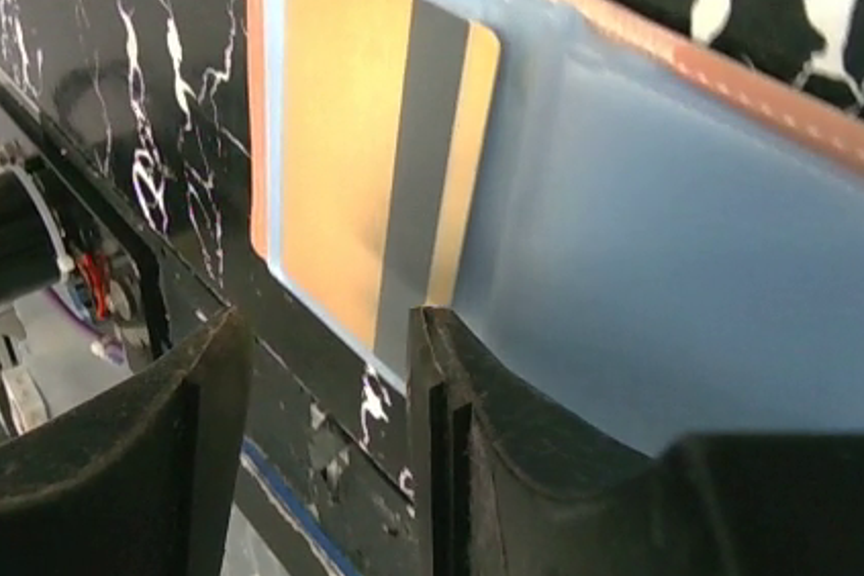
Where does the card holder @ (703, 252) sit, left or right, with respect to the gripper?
Right
